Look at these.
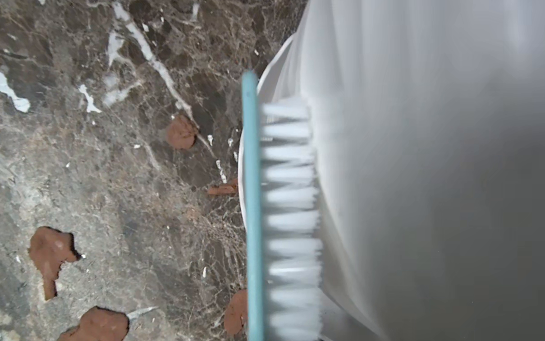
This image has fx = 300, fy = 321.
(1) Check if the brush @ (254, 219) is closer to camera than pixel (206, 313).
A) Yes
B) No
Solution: A
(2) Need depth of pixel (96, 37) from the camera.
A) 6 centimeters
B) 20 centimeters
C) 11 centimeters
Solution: B
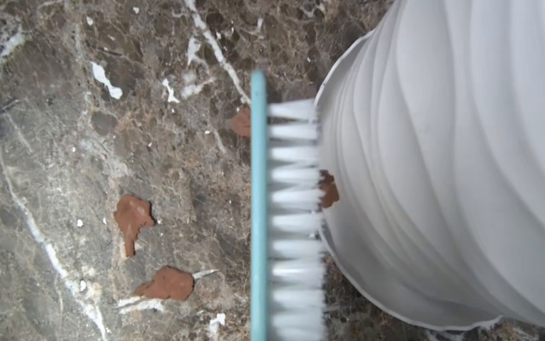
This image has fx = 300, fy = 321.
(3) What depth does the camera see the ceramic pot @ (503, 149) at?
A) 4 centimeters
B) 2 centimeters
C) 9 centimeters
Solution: C
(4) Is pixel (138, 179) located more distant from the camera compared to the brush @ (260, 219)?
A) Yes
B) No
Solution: A
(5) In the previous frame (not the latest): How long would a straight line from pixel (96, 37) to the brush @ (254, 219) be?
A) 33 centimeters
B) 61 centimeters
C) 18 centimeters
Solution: C
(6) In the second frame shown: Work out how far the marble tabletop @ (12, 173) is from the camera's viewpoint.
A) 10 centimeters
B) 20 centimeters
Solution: B
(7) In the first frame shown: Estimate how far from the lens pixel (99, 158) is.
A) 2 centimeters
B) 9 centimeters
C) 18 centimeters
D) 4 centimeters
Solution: C
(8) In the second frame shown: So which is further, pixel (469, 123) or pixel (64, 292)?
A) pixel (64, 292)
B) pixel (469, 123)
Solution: A
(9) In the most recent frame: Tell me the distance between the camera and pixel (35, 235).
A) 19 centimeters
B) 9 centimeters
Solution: A
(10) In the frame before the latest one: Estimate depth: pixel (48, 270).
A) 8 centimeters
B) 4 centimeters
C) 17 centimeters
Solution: C
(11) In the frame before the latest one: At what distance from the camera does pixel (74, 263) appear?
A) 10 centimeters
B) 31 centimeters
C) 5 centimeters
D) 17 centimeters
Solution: D
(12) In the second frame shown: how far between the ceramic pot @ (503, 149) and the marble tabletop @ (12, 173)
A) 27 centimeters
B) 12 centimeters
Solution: A
